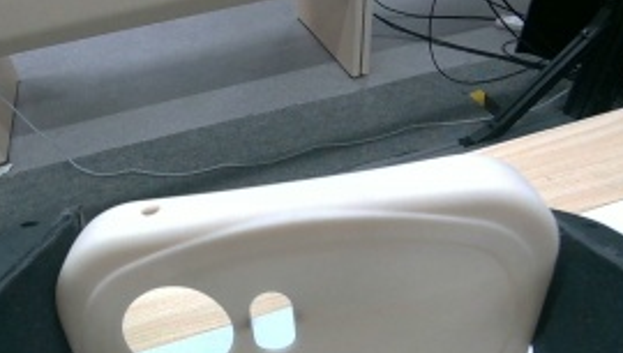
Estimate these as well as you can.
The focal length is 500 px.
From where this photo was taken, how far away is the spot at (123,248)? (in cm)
7.3
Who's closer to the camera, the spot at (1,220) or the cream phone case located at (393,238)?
cream phone case located at (393,238)
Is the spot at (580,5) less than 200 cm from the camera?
Yes
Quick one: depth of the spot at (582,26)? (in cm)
136.7
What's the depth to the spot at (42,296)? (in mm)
75
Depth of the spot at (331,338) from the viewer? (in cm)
8.4
